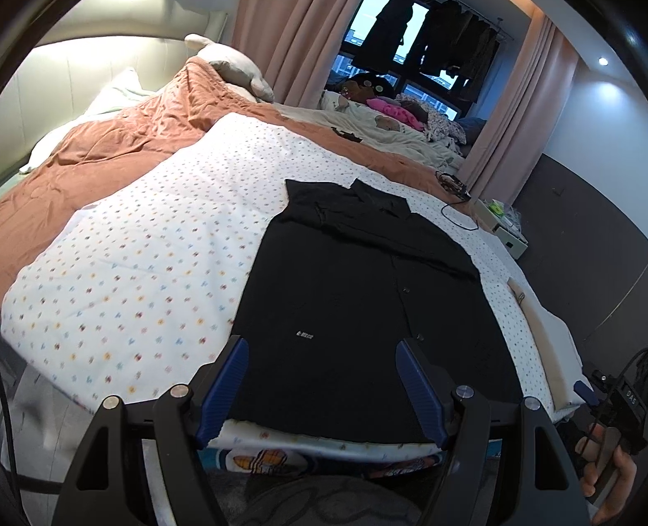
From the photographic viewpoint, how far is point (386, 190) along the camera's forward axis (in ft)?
2.63

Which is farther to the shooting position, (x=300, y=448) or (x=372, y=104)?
(x=372, y=104)

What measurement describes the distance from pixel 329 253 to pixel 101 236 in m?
0.37

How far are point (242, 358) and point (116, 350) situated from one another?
19.6 centimetres

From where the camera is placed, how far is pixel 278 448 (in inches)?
7.40

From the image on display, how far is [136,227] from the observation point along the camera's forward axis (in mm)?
307

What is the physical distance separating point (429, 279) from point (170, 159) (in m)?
0.66

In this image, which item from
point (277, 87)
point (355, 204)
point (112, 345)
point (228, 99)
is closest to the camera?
point (112, 345)

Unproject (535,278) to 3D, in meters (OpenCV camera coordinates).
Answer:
(1.492, 0.086, 1.329)

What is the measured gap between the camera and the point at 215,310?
269 millimetres

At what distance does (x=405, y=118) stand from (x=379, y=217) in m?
1.44

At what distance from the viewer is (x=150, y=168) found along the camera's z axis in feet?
1.52

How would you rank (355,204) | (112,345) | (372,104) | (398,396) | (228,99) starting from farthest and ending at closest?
(372,104) → (228,99) → (355,204) → (398,396) → (112,345)

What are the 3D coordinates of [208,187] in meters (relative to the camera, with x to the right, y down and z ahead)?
(-0.239, -0.159, 0.475)

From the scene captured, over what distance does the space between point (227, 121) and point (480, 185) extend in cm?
170.7

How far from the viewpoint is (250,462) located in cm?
30.2

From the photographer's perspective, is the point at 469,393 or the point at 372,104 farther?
the point at 372,104

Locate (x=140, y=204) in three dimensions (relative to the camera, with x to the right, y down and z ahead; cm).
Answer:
(-32.4, -10.9, 35.9)

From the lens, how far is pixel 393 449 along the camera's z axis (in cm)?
21.8

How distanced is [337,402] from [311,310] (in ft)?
0.39

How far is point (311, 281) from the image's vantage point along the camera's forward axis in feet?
1.15

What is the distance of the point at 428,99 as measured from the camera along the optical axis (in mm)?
2019

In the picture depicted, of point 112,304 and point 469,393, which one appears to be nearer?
point 469,393
